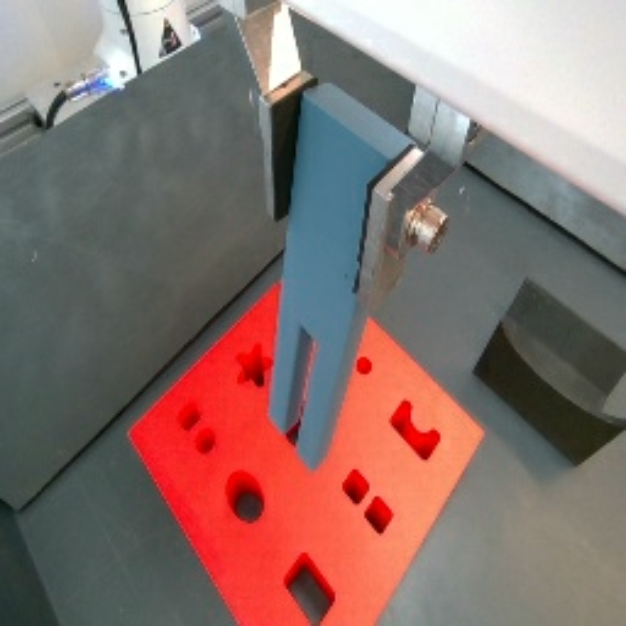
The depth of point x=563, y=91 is 0.063 m.
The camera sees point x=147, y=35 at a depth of 0.509 m.
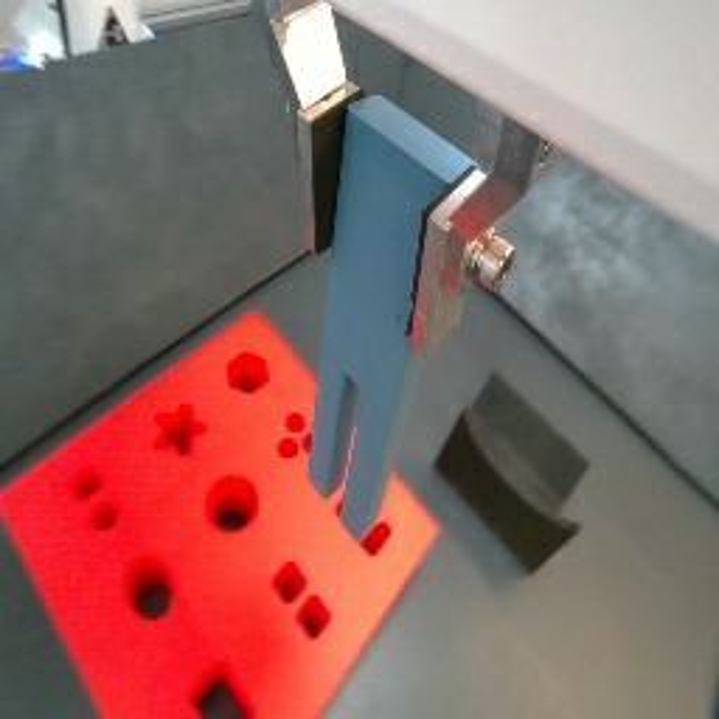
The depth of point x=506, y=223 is 0.598 m.
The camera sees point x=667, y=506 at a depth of 0.485 m.
